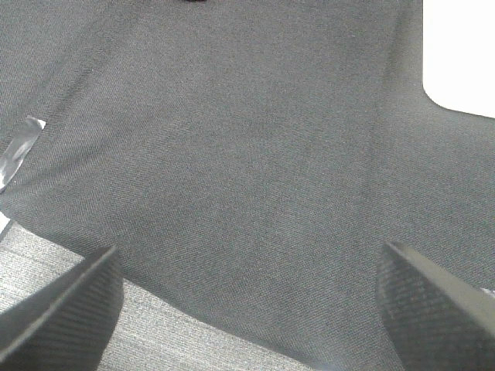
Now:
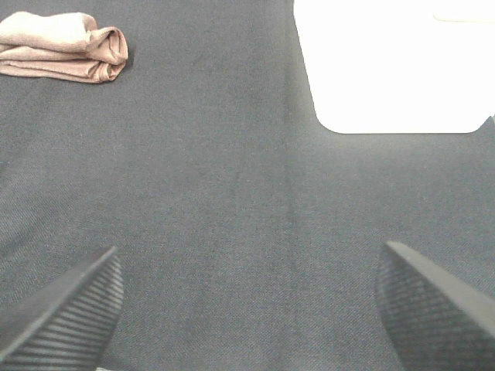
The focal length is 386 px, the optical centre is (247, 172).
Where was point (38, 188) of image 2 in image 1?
[116, 102]
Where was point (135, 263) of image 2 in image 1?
[196, 201]
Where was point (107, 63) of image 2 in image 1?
out of view
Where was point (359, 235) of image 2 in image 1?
[437, 229]
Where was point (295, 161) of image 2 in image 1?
[385, 131]
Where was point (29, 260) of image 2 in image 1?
[98, 174]
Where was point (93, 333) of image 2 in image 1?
on the gripper
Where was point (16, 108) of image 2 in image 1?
[106, 13]
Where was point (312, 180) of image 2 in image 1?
[398, 156]
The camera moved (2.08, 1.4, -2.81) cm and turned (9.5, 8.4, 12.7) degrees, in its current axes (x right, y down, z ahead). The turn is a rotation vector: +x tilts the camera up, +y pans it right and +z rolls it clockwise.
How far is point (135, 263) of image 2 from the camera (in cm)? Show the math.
Same point in image 1: (196, 201)
Lens distortion: small
With the camera's turn undone = (196, 201) rotated by (-9.5, -8.4, -12.7) degrees = (150, 286)
Parallax in y = 286 - 263 = 23 px
Pixels from centre = 286 - 172 = 114 px
Depth = (focal length * move down - pixels from centre * move ahead) / parallax = (386 * 1.4 - 114 * (-2.81)) / 23 = (540.4 - (-320.34)) / 23 = 860.74 / 23 = 37.4 cm
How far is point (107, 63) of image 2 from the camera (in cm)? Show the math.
Same point in image 1: out of view, so can't triangulate
Estimated depth ≈ 52.9 cm
